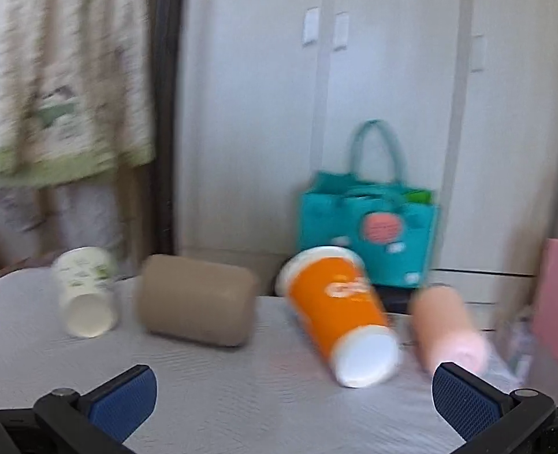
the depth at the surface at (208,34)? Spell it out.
one hundred centimetres

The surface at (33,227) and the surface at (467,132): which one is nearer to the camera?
the surface at (467,132)

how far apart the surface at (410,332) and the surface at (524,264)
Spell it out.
ninety-three centimetres

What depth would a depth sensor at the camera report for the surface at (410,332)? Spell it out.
forty-four centimetres

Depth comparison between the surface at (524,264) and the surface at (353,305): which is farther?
the surface at (524,264)

